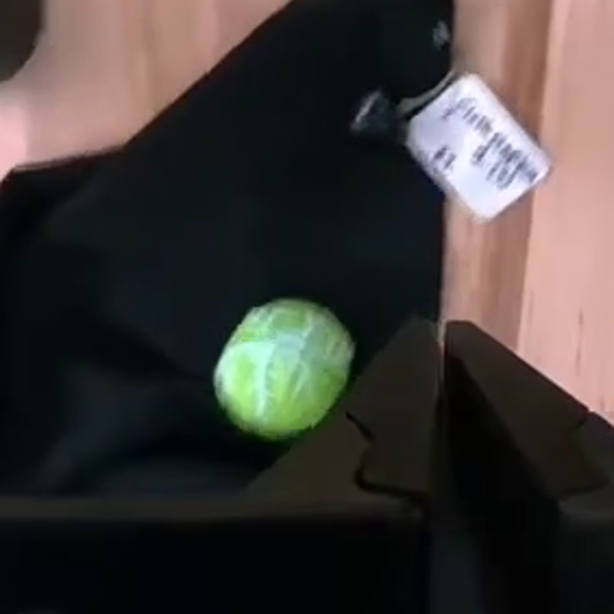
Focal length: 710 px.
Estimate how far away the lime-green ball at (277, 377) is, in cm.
27.3
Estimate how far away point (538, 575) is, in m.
0.064
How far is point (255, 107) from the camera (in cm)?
27.7
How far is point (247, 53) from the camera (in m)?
0.273
